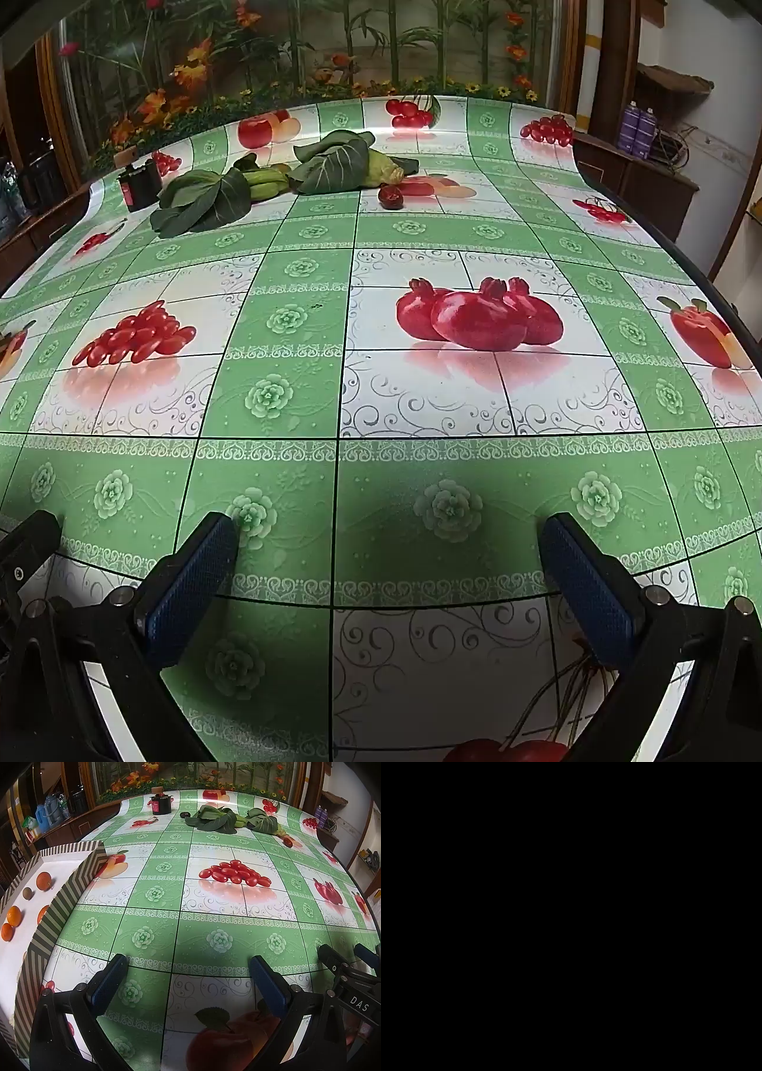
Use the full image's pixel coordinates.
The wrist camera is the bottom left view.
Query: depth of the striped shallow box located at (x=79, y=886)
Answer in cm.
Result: Approx. 14.9 centimeters
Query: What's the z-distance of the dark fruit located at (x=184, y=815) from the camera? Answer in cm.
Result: Approx. 30.6 centimeters
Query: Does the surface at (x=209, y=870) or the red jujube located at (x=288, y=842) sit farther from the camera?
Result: The red jujube located at (x=288, y=842)
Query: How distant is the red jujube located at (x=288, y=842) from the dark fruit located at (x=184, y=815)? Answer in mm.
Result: Approx. 262 millimeters
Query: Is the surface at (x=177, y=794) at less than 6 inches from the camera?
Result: No
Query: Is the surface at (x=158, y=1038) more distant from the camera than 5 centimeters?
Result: Yes
